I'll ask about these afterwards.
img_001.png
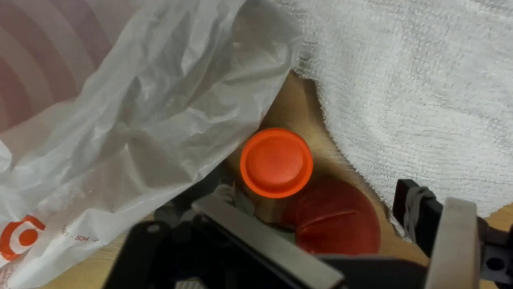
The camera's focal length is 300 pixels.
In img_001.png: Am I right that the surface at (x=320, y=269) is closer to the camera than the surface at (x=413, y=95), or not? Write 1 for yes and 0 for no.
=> 1
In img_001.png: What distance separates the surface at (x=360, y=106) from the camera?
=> About 247 millimetres from the camera.
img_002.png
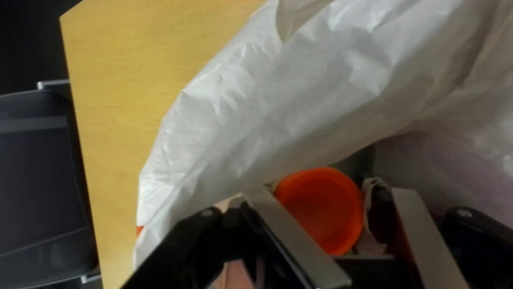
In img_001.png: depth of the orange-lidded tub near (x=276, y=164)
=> Maybe 206 millimetres.
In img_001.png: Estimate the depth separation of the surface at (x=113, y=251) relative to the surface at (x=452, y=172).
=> The surface at (x=113, y=251) is farther by 55 millimetres.
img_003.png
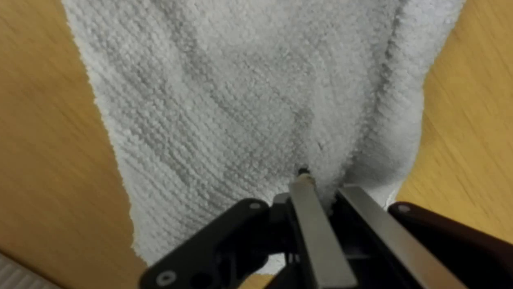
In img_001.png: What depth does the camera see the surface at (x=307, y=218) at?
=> That's 226 millimetres.
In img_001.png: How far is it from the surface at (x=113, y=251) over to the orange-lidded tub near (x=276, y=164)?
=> The distance is about 209 millimetres.
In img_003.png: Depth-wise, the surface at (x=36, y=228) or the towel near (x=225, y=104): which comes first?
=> The towel near (x=225, y=104) is in front.
